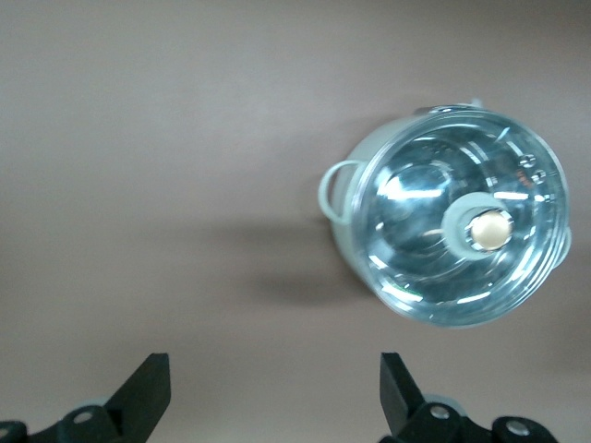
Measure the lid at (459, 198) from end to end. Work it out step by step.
Physical size ≈ 24.7 cm
Opposite edges: (459, 106), (459, 326)
Apparent size = 326 - 106 = 220 px
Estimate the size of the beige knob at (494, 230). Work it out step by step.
Physical size ≈ 4.1 cm
Opposite edges: (469, 230), (512, 230)
Apparent size = 512 - 469 = 43 px
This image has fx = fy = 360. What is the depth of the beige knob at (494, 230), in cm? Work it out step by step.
Depth = focal length · physical size / apparent size = 360 · 4.1 / 43 = 34.3 cm
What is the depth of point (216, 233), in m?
0.51
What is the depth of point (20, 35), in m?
0.45
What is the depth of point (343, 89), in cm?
49.0
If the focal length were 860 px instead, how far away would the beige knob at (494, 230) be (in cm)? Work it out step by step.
Depth = focal length · physical size / apparent size = 860 · 4.1 / 43 = 82.0 cm
